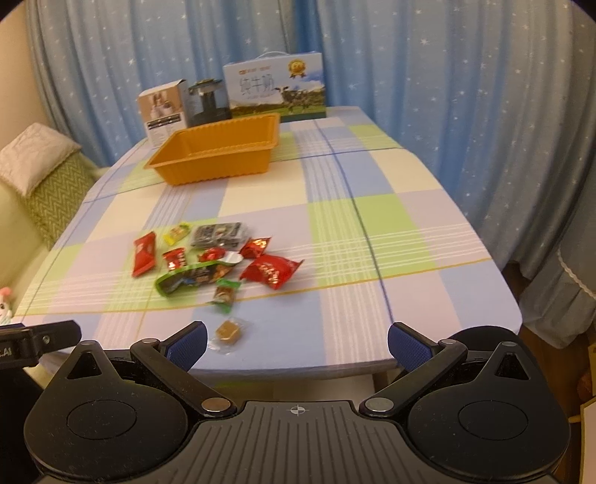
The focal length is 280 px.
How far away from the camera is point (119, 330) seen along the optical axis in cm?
29.5

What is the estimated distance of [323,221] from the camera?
407 millimetres

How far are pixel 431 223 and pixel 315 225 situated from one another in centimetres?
17.5

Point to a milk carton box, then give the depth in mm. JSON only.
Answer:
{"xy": [276, 89], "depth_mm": 685}

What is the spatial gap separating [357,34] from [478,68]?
0.456 metres

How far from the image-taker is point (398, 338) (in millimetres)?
117

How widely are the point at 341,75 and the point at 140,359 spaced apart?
1.017m

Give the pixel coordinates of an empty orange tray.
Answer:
(216,151)

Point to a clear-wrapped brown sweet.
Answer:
(227,332)

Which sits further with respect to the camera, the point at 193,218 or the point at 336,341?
the point at 193,218

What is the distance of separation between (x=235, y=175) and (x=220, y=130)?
0.183 m

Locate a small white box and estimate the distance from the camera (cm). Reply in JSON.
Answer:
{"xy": [164, 112], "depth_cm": 68.1}

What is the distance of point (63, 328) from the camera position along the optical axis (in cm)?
13.8

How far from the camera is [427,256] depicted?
0.336 meters

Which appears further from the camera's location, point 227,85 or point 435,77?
point 435,77

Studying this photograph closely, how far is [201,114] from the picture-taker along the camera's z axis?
728 millimetres

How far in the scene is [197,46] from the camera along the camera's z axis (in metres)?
0.808

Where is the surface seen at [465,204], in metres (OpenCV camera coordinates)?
(0.768, -0.242, 1.101)

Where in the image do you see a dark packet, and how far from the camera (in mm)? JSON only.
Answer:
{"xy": [218, 235], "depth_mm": 372}

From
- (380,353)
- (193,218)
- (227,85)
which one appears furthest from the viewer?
(227,85)

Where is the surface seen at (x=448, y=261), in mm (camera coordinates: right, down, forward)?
(194, 6, 323)

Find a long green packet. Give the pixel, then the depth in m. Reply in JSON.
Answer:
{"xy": [190, 280], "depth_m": 0.321}

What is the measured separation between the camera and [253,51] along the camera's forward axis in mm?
842
